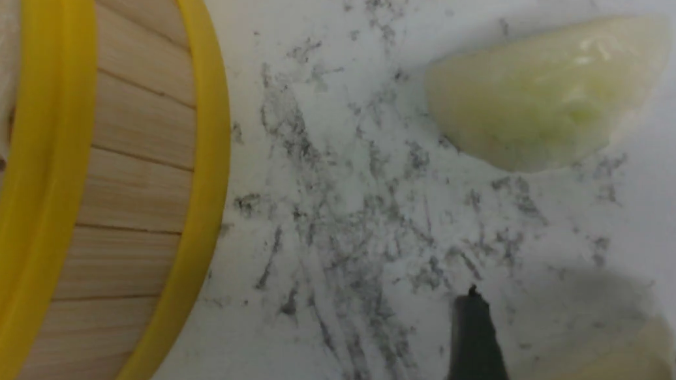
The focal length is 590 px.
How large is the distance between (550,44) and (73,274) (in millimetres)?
119

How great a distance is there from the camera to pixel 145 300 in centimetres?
16.5

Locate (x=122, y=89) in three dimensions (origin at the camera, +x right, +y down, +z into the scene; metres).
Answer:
(-0.053, -0.025, 0.149)

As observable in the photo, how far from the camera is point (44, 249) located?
0.433 feet

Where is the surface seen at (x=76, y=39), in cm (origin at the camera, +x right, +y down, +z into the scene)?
(-6.0, -3.4, 13.8)

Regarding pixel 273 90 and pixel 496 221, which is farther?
pixel 273 90

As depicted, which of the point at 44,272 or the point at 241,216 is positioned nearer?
the point at 44,272

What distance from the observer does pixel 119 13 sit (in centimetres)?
15.4

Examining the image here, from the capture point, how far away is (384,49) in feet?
0.56

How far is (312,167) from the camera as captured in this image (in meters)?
0.17

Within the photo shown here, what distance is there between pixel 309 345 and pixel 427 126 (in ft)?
0.23

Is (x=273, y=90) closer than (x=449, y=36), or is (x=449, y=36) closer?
(x=449, y=36)

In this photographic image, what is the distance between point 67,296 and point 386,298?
78mm

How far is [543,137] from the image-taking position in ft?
0.44

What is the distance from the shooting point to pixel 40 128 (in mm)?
130

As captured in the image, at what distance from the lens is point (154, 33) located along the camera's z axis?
0.543ft

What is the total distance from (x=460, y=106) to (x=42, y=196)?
9.7 centimetres
